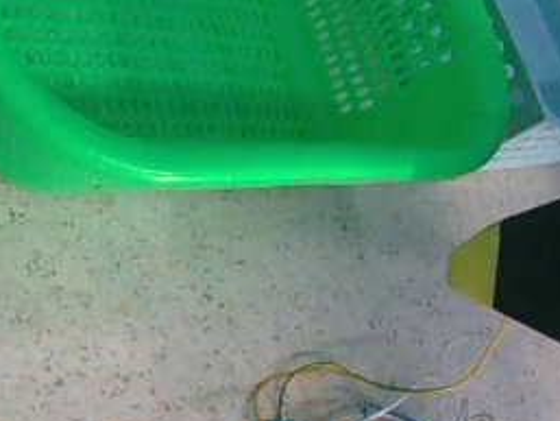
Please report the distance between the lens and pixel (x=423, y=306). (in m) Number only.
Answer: 0.462
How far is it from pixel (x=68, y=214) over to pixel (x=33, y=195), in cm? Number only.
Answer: 1.7
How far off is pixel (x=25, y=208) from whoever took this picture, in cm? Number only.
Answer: 34.2
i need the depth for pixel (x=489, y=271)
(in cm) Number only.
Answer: 34.5
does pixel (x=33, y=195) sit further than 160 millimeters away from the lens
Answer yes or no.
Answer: yes
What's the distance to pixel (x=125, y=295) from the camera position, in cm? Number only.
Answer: 35.4
